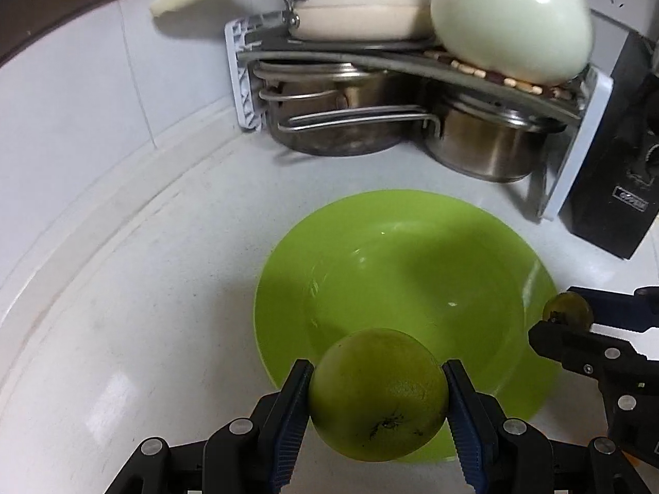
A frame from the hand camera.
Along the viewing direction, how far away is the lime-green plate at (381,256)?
250 mm or so.
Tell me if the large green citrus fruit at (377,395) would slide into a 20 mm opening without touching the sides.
Nope.
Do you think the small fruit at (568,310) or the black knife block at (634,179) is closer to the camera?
The small fruit, by the look of it.
